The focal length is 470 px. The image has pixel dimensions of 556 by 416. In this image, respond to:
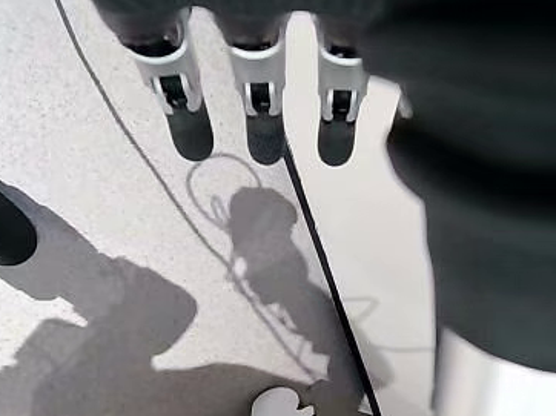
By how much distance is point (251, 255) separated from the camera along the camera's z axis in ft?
2.421

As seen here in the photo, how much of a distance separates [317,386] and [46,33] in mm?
648

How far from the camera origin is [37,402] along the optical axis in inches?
24.74

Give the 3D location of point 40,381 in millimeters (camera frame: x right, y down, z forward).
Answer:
(-325, 237, 629)

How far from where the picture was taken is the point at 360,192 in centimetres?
62.0

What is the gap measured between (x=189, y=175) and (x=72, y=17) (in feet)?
0.727

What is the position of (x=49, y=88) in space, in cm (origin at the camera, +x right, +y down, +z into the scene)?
(-27.3, -13.8, 61.6)

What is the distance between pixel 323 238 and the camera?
0.774m

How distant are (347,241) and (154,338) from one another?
32.3 centimetres

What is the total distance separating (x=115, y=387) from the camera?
669mm

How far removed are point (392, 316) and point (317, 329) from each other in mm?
164

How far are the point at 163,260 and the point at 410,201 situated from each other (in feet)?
1.172

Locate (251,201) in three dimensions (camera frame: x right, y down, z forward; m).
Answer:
(-0.042, -0.008, 0.731)

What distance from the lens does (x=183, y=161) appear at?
0.689 m

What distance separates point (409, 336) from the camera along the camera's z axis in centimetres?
66.2

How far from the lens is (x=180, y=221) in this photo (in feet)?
2.271

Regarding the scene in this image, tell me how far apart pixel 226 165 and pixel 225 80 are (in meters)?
0.112

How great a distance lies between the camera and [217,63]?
698 millimetres
